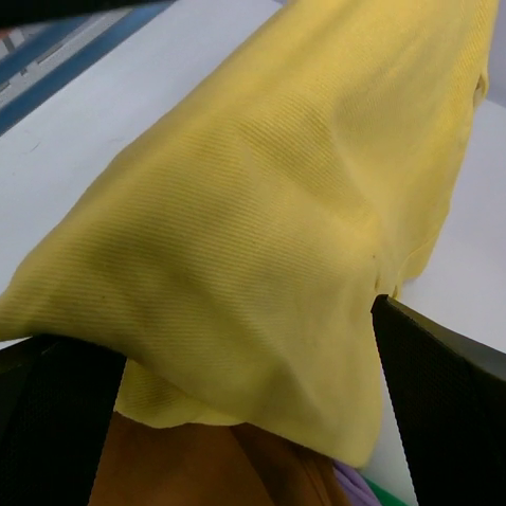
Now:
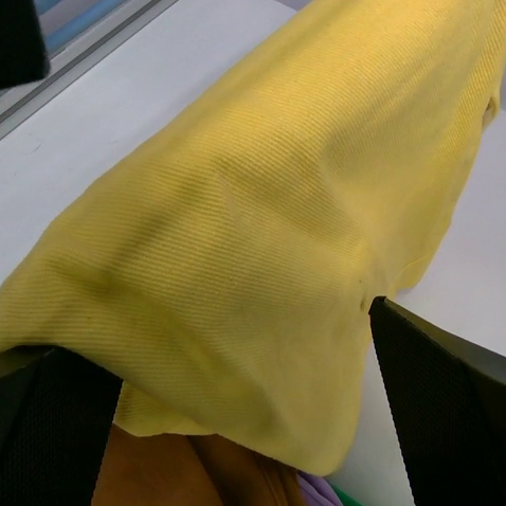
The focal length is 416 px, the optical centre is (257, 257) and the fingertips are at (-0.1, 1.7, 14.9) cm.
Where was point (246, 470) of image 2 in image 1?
[285, 458]
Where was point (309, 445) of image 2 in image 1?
[336, 430]
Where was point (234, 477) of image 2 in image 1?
[276, 465]
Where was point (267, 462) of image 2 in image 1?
[301, 451]
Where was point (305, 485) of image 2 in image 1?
[340, 476]
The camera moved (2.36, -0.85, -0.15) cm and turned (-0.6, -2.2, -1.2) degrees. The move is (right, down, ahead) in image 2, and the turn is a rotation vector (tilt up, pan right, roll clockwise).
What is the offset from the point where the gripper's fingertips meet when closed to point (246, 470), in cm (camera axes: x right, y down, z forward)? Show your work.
Same point in image 1: (285, 458)
Lens distortion: small
With the camera's turn undone = (285, 458) rotated by (0.6, 2.2, 1.2) degrees = (297, 454)
Shift in x = 297 − 246 = 51 px
Pixels from centre = 297 − 257 = 40 px
Depth = (focal length × move right − pixels from centre × move ahead) / shift = (416 × 2.36 − 40 × (-0.15)) / 51 = (981.76 − (-6)) / 51 = 987.76 / 51 = 19.4 cm
Right of the camera = (x − centre x) × depth / focal length = (246 − 257) × 19.4 / 416 = -0.5 cm
Down from the camera = (y − centre y) × depth / focal length = (470 − 257) × 19.4 / 416 = 9.9 cm
Offset = (right, down, depth) − fingertips = (-0.5, 9.9, 19.4) − (-0.1, 1.7, 14.9) = (-0.4, 8.2, 4.5) cm
Between the fingers? no
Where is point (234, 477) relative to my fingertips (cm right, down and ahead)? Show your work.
Same point in image 1: (276, 465)
Lens distortion: small
With the camera's turn undone = (276, 465) rotated by (0.6, 2.2, 1.2) degrees = (288, 461)
Shift in x = 288 − 234 = 54 px
Pixels from centre = 288 − 257 = 31 px
Depth = (focal length × move right − pixels from centre × move ahead) / shift = (416 × 2.36 − 31 × (-0.15)) / 54 = (981.76 − (-4.65)) / 54 = 986.41 / 54 = 18.3 cm
Right of the camera = (x − centre x) × depth / focal length = (234 − 257) × 18.3 / 416 = -1.0 cm
Down from the camera = (y − centre y) × depth / focal length = (477 − 257) × 18.3 / 416 = 9.7 cm
Offset = (right, down, depth) − fingertips = (-1.0, 9.7, 18.3) − (-0.1, 1.7, 14.9) = (-0.9, 8.0, 3.4) cm
Between the fingers? no
